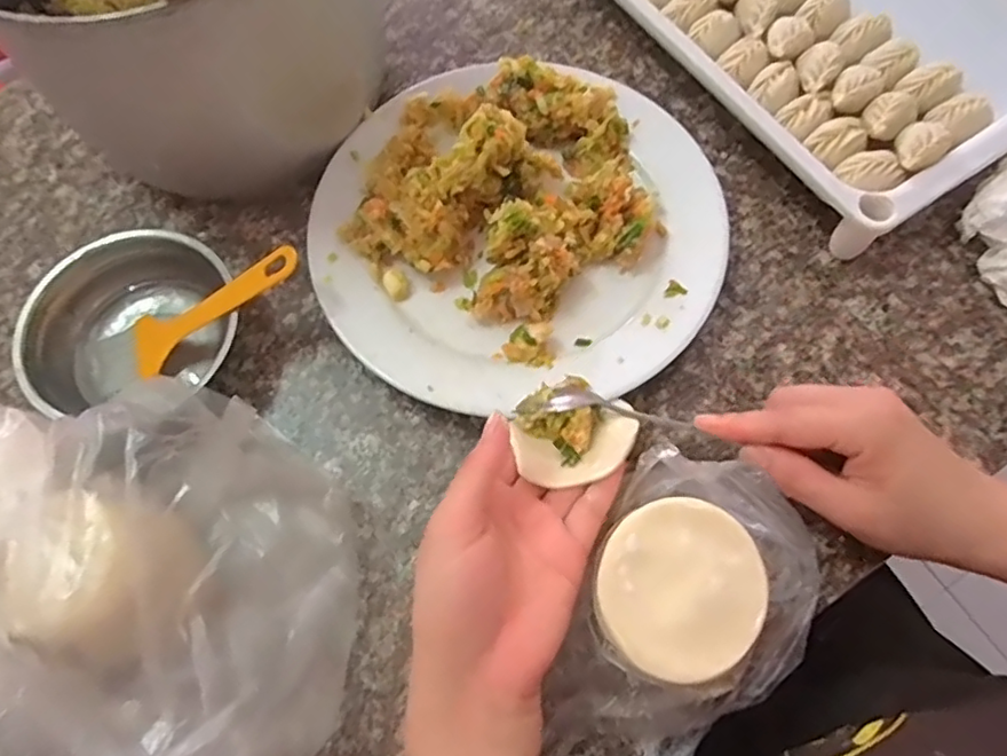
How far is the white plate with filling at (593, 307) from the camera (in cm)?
39.8
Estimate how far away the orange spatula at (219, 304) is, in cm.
37.4
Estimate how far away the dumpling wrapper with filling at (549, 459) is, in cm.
34.0
